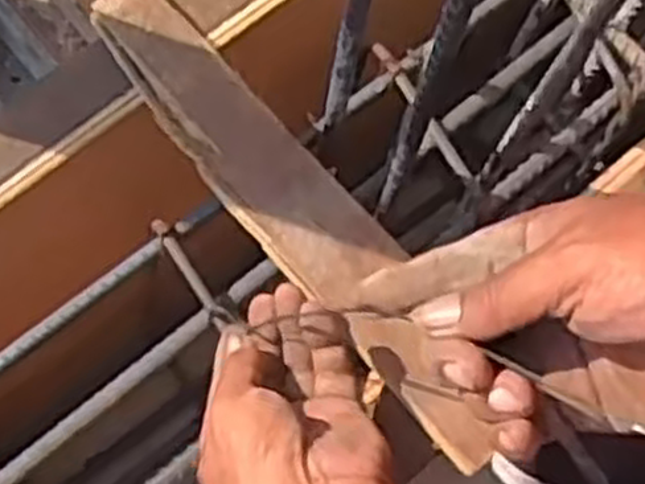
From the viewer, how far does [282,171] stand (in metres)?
0.552

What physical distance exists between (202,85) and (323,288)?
0.448ft

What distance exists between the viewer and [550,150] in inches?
24.94

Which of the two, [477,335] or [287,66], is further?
[287,66]

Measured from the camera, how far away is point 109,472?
0.882 meters

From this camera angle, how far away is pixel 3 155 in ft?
1.813

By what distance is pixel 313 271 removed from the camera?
539 millimetres

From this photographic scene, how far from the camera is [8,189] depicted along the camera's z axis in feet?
1.822

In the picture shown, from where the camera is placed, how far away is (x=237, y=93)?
57.0 centimetres

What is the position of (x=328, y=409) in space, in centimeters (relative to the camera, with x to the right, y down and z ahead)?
(0.3, 8.1, 48.9)

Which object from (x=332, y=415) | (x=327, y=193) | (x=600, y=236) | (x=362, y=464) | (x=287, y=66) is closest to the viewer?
(x=600, y=236)

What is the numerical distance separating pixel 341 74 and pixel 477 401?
0.709 ft

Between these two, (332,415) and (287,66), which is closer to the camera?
(332,415)

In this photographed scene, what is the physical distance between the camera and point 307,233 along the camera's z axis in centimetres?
54.2

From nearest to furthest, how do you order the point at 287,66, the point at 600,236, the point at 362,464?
the point at 600,236 < the point at 362,464 < the point at 287,66

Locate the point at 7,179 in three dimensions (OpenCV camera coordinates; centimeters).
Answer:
(-17.7, -3.5, 55.4)

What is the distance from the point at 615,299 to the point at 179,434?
1.997ft

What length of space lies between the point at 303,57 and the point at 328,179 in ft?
0.945

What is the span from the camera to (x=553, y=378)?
0.398 m

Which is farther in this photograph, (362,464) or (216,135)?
(216,135)

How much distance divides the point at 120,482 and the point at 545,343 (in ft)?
1.866

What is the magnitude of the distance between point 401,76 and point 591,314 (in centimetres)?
30.7

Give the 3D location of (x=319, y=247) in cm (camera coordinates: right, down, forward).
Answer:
(-0.2, 0.3, 54.2)
